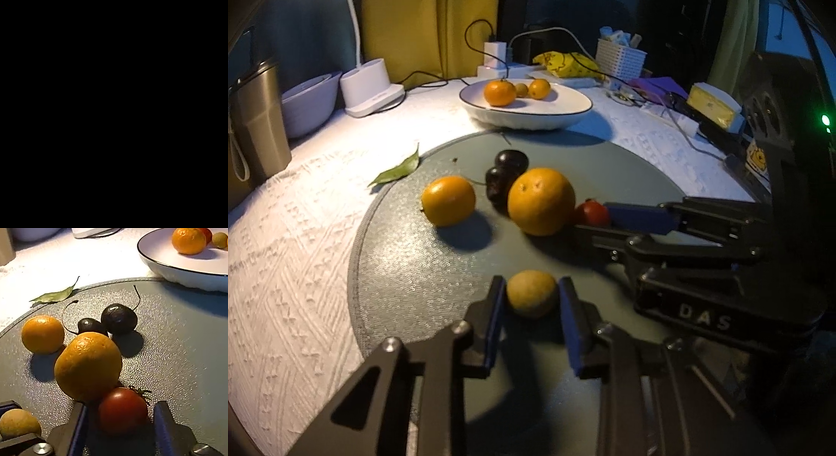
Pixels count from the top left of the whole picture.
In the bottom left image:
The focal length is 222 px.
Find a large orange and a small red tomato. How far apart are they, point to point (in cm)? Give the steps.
Large orange: at (88, 367), depth ~ 11.9 cm
Small red tomato: at (122, 415), depth ~ 11.2 cm
Offset across the image ~ 3.1 cm
Depth offset = 11.9 - 11.2 = 0.7 cm
Distance = sqrt(offset across the image**2 + depth offset**2) = sqrt(3.1**2 + 0.7**2) = 3.2 cm
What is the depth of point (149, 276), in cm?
24.7
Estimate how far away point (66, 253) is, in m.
0.34
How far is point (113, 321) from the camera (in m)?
0.17
